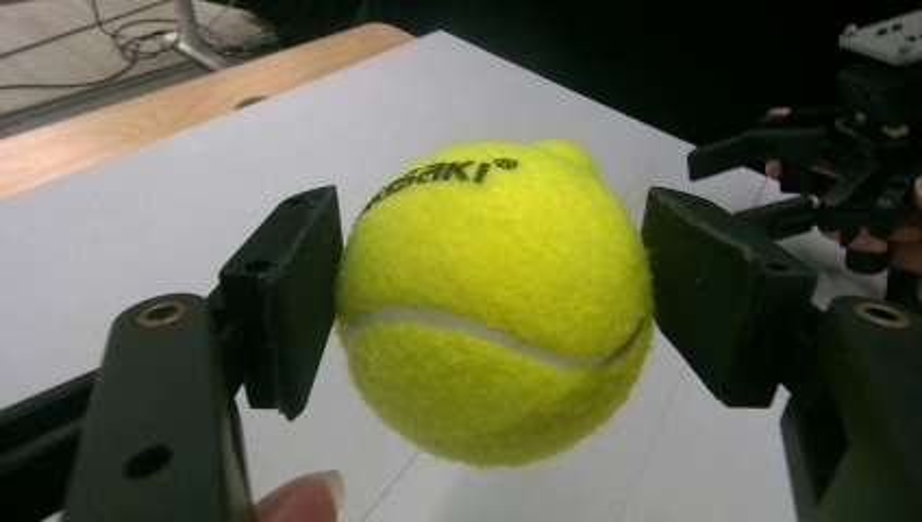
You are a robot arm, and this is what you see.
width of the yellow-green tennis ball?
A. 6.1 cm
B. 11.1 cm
A
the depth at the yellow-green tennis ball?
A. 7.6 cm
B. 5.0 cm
A
